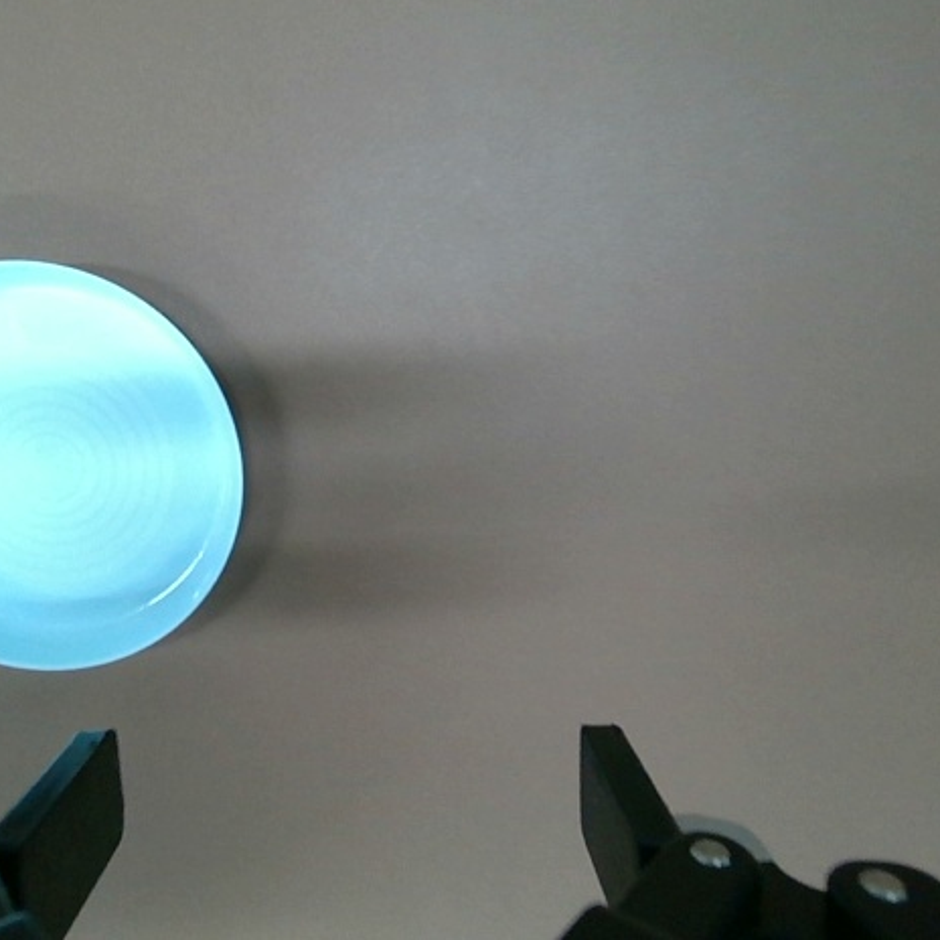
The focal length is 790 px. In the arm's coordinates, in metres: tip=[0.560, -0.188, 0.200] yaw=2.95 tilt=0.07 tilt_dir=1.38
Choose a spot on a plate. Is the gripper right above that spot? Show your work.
Plate: pixel (35, 466)
Where the gripper would land: (374, 505)
Gap right in the image ≈ -0.155 m
Gap up in the image ≈ 0.020 m
Image right, in the arm's axes = (cos(yaw), sin(yaw)) = (cos(2.95), sin(2.95)) = (-0.982, 0.190)
Image up, in the arm's axes = (-sin(yaw), cos(yaw)) = (-0.190, -0.982)
Move = gap right × image right + gap up × image up = -0.155 × (-0.982, 0.190) + 0.020 × (-0.190, -0.982) = (0.148, -0.049) m
Goal = tip + move = (0.560, -0.188) + (0.148, -0.049) = (0.708, -0.237) m
Length of the move = √(0.148² + (-0.049)²) = 0.156 m
Lined up (within 0.02 m)? 0.156 ≥ 0.02, so no
